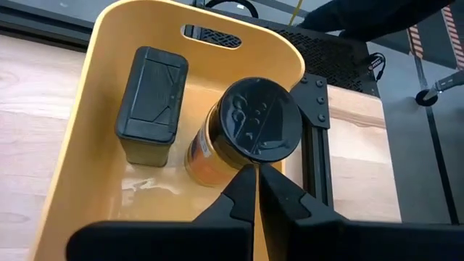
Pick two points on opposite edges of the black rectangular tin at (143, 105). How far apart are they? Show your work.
Real size ~ 3.0 cm
Edges: (122, 100), (179, 115)
Size in the image = sqrt((179 - 122)**2 + (115 - 100)**2) = 59 px
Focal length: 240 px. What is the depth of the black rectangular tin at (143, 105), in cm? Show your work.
Distance from the camera = focal length * real size / size in the image = 240 * 3.0 / 59 = 12.2 cm
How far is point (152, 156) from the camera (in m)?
0.153
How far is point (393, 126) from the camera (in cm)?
149.6
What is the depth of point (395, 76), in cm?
167.7
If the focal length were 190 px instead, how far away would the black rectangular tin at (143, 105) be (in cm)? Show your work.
Distance from the camera = focal length * real size / size in the image = 190 * 3.0 / 59 = 9.7 cm
